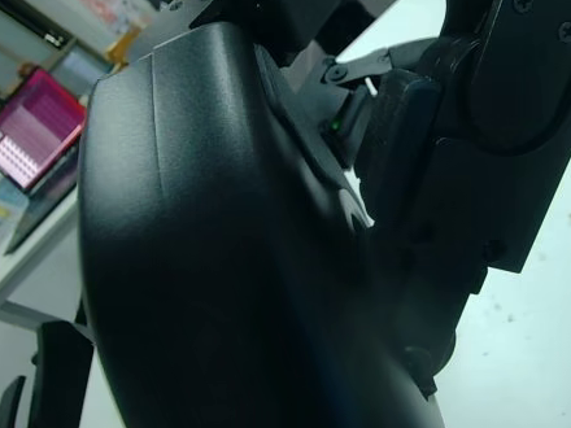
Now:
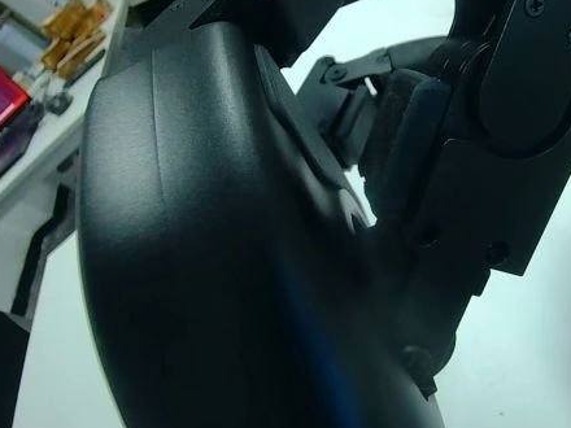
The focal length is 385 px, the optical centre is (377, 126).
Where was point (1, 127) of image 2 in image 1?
[70, 147]
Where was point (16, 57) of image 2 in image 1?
[82, 82]
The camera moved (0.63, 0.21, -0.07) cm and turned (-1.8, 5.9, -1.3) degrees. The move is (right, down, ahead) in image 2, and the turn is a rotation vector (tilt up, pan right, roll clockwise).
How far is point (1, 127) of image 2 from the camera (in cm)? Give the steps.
In image 1: (70, 147)
Lens distortion: too large to triangulate
Estimated depth: about 133.5 cm
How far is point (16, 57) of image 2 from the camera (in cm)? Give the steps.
In image 1: (82, 82)
Lens distortion: too large to triangulate
Estimated depth: about 273.0 cm
